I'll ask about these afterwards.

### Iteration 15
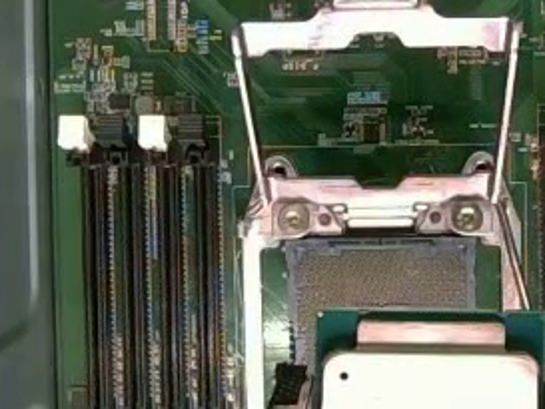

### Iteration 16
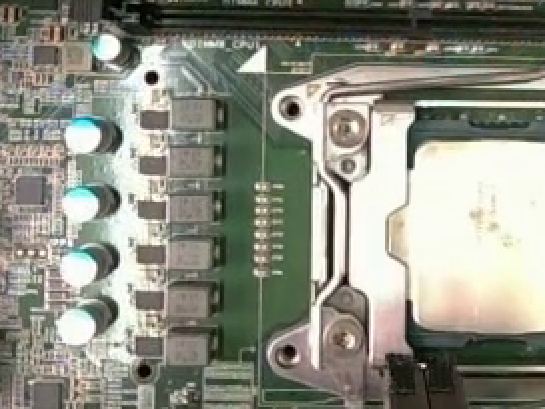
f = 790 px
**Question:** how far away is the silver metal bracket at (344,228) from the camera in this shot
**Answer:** about 17.9 cm

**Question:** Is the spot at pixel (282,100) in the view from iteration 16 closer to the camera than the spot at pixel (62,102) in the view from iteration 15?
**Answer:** yes

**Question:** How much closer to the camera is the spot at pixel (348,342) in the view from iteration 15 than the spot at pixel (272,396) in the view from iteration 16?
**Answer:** 3.4 cm

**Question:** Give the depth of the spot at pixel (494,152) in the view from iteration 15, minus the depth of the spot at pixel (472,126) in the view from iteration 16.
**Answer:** 3.1 cm

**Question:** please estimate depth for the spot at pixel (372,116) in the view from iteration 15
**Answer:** about 21.4 cm

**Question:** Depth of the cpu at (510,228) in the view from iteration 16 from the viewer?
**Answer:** about 17.2 cm

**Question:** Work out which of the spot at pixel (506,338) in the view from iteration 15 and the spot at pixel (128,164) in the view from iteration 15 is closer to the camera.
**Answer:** the spot at pixel (506,338) in the view from iteration 15

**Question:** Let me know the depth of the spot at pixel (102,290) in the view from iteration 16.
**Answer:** about 19.0 cm

